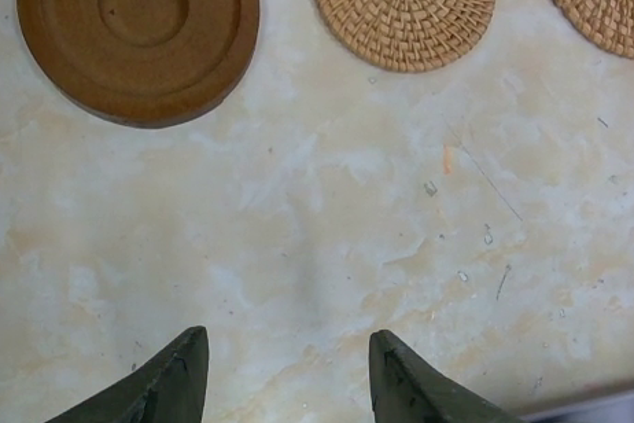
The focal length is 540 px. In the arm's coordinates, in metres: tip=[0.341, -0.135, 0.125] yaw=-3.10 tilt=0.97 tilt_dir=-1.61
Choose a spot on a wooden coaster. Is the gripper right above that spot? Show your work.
Wooden coaster: at (143, 30)
Where the gripper would land: (266, 338)
Gap right in the picture ≈ -0.059 m
Gap up in the picture ≈ 0.145 m
Picture right, in the arm's axes = (cos(yaw), sin(yaw)) = (cos(-3.10), sin(-3.10)) = (-0.999, -0.042)
Picture up, in the arm's axes = (-sin(yaw), cos(yaw)) = (0.042, -0.999)
Move = gap right × picture right + gap up × picture up = -0.059 × (-0.999, -0.042) + 0.145 × (0.042, -0.999) = (0.065, -0.142) m
Goal = tip + move = (0.341, -0.135) + (0.065, -0.142) = (0.406, -0.277) m
Distance to move = √(0.065² + (-0.142)²) = 0.156 m
Lined up (within 0.02 m)? 0.156 ≥ 0.02, so no
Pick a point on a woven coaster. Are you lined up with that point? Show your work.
Woven coaster: at (408, 7)
Where the gripper would land: (266, 338)
Gap right in the picture ≈ 0.071 m
Gap up in the picture ≈ 0.164 m
Picture right, in the arm's axes = (cos(yaw), sin(yaw)) = (cos(-3.10), sin(-3.10)) = (-0.999, -0.042)
Picture up, in the arm's axes = (-sin(yaw), cos(yaw)) = (0.042, -0.999)
Move = gap right × picture right + gap up × picture up = 0.071 × (-0.999, -0.042) + 0.164 × (0.042, -0.999) = (-0.064, -0.167) m
Goal = tip + move = (0.341, -0.135) + (-0.064, -0.167) = (0.277, -0.302) m
Distance to move = √((-0.064)² + (-0.167)²) = 0.179 m
Lined up (within 0.02 m)? 0.179 ≥ 0.02, so no
